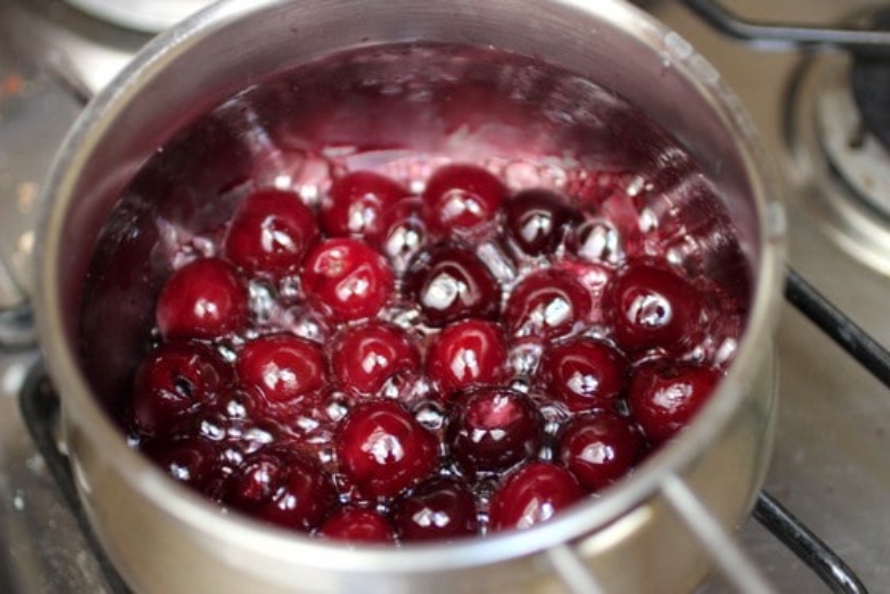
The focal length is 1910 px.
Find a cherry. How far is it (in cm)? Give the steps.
Position in the image: (282, 488)
Edges: (231, 477), (332, 501)
Apparent span = √((332 - 231)² + (501 - 477)²) = 104 px
Actual span ≈ 2.2 cm
Depth = focal length × actual span / apparent span = 1910 × 2.2 / 104 = 40.4 cm
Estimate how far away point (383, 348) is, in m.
0.426
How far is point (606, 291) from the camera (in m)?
0.442
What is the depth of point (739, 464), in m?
0.384
